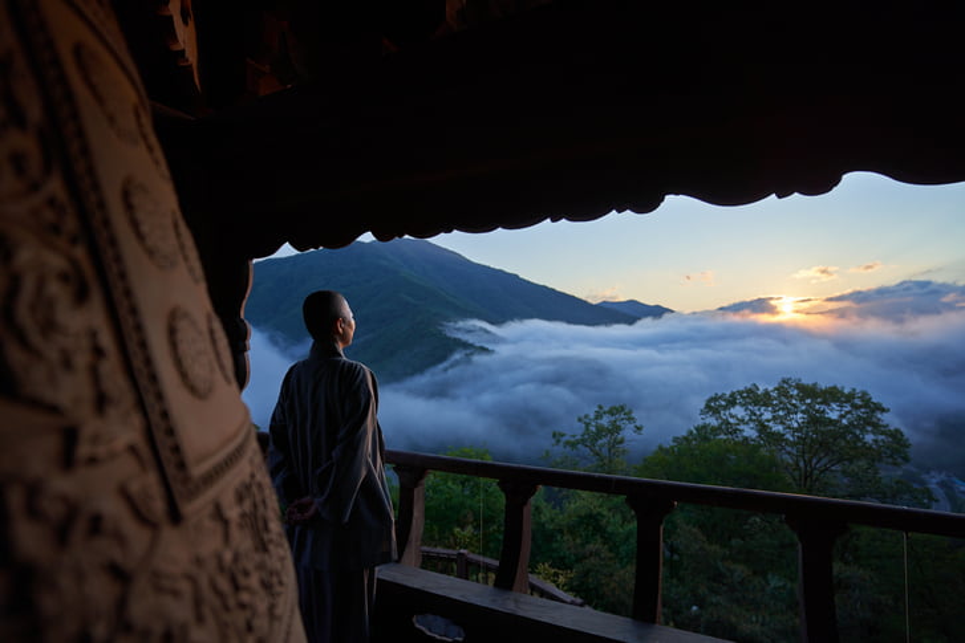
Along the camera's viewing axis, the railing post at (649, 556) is 6.5 feet out.
